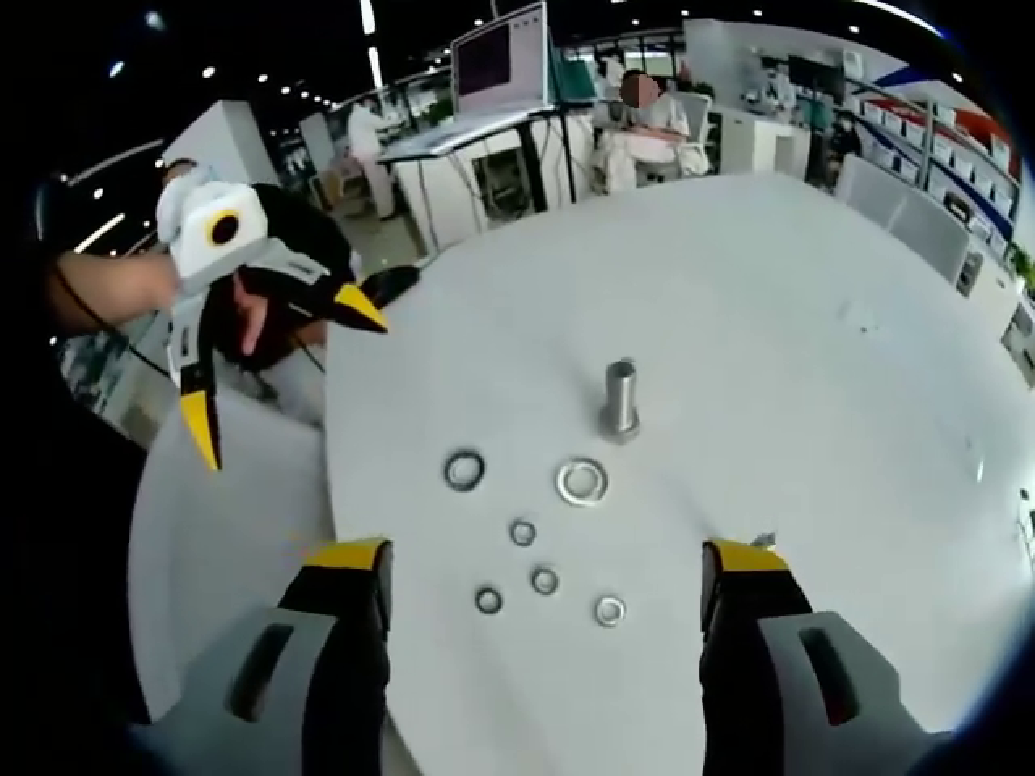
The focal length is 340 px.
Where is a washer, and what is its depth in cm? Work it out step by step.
Position in the image: (579, 464)
Edges: (555, 482), (608, 482)
Size in the image = 608 − 555 = 53 px
Actual size ≈ 3.7 cm
Depth = focal length × actual size ÷ size in the image = 340 × 3.7 ÷ 53 = 23.7 cm
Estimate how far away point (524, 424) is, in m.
0.271
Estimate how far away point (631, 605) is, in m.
0.173
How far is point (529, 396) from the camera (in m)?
0.288
